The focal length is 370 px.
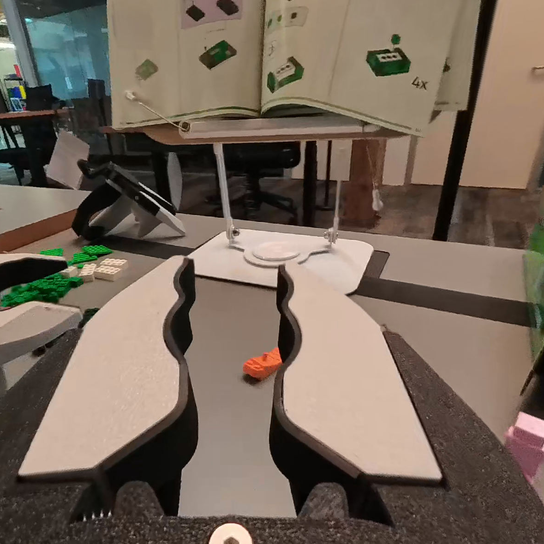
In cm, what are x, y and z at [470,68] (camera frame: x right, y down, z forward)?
(17.6, -18.3, 37.3)

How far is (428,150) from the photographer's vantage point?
356.9cm

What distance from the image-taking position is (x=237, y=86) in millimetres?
388

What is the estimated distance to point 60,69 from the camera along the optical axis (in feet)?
16.001

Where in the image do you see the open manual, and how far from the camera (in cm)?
(271, 21), 37.1 cm

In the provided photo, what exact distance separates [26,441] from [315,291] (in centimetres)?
7.9

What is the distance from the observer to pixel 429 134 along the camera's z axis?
3510 mm

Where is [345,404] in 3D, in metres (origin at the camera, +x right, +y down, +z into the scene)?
(0.014, 0.027, 0.075)

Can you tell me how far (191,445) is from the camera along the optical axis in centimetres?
7.5

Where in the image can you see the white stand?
(281, 256)

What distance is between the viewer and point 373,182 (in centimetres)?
246.9

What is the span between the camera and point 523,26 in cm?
303.5

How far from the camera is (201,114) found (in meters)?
0.396
